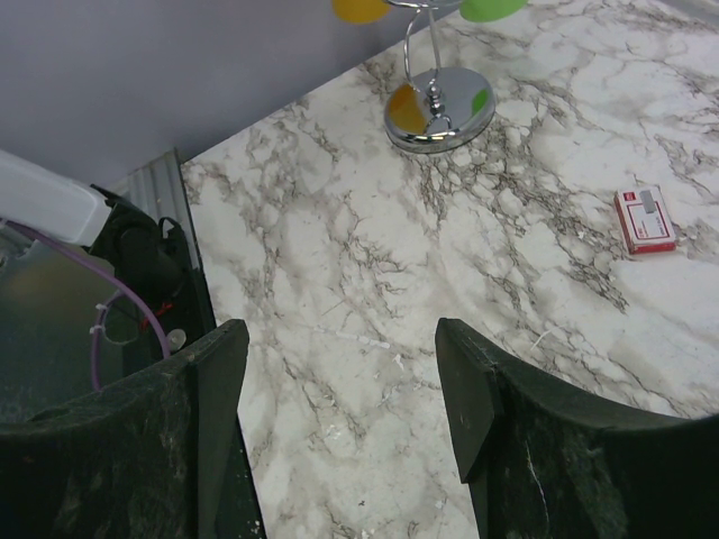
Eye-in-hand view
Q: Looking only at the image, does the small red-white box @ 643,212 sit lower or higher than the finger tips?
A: higher
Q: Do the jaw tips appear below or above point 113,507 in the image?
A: above
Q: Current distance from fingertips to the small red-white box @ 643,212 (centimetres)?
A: 39.1 cm
